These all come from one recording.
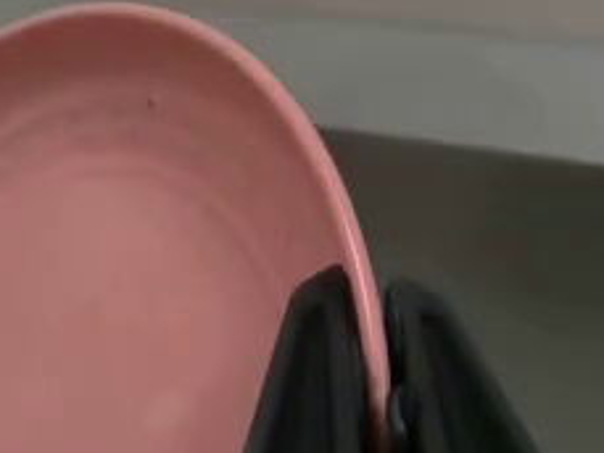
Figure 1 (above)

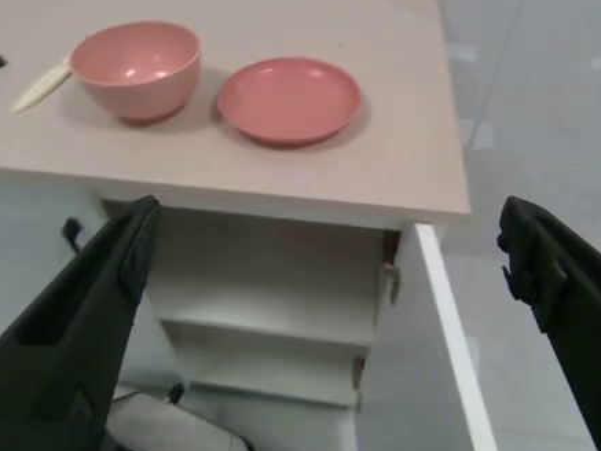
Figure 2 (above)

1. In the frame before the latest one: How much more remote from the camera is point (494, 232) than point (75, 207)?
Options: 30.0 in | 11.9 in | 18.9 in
18.9 in
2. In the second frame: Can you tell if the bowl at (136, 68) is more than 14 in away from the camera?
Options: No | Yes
Yes
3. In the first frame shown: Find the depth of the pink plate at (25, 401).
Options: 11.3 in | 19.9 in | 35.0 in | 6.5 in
6.5 in
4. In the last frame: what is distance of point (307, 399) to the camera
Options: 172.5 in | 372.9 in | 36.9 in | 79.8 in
36.9 in
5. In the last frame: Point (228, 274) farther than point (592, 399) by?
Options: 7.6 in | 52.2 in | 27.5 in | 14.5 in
27.5 in
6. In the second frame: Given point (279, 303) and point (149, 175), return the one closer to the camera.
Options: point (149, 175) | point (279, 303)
point (149, 175)
